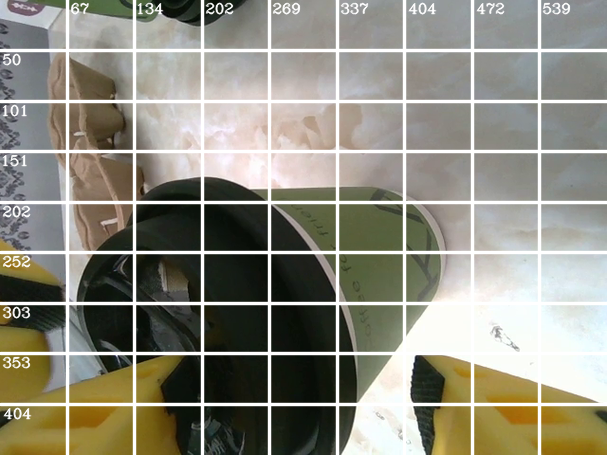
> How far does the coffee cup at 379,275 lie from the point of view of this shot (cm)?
10.4 centimetres
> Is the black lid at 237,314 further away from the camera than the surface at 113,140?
no
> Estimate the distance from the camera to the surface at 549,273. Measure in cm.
14.1 centimetres
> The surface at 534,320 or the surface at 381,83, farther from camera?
the surface at 381,83
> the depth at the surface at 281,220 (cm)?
8.7 centimetres
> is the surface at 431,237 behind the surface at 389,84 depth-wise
no
